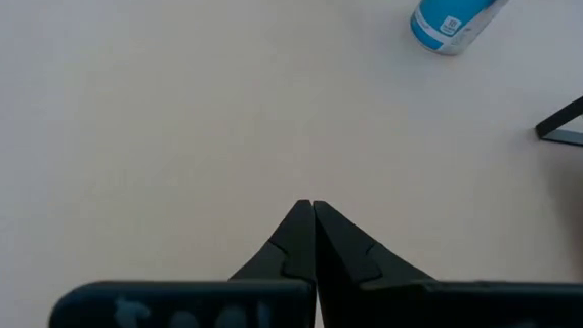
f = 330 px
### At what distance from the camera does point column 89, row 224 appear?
15.9 cm.

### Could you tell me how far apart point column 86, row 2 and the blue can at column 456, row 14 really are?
27.2 cm.

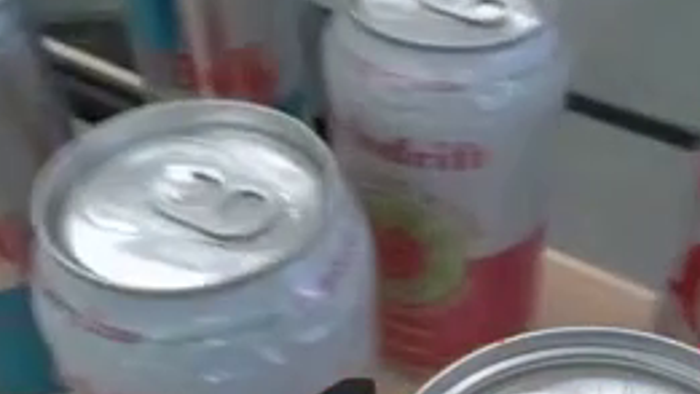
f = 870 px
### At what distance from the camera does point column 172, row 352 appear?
16.1 cm.

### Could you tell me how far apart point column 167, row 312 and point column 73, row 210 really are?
3.0 cm.

